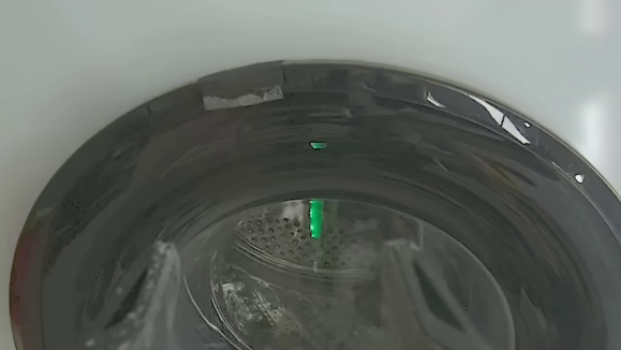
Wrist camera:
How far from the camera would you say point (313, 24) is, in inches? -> 12.2 inches.
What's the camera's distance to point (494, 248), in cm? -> 34.5 centimetres.
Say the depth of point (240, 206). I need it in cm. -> 35.6 centimetres.
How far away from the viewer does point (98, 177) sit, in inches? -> 13.1 inches.
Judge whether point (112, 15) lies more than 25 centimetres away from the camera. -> Yes.
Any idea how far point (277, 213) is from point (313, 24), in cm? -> 16.0 centimetres.
